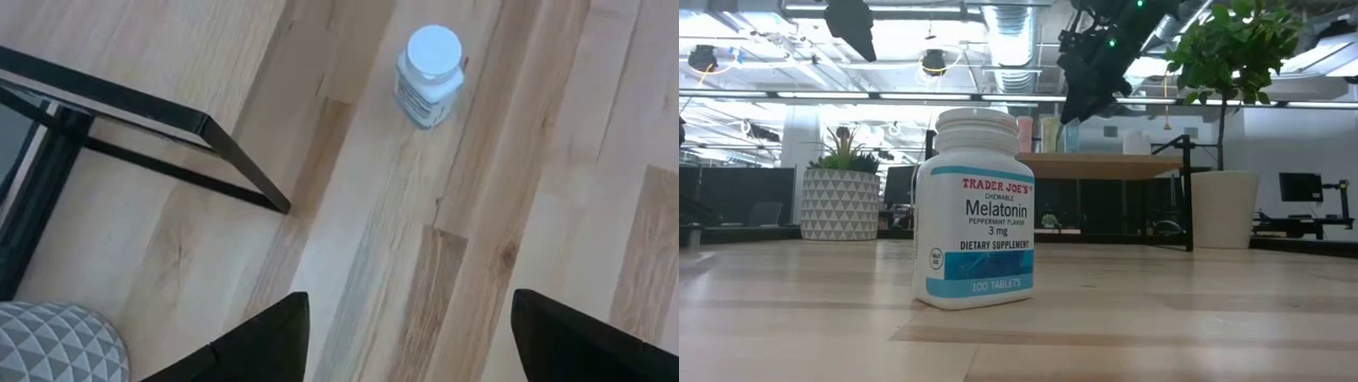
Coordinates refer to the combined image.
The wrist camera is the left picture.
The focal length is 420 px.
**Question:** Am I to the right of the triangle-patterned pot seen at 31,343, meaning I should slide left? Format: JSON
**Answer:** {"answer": true}

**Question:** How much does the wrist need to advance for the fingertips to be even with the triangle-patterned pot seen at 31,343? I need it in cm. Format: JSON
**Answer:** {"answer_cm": 12.4}

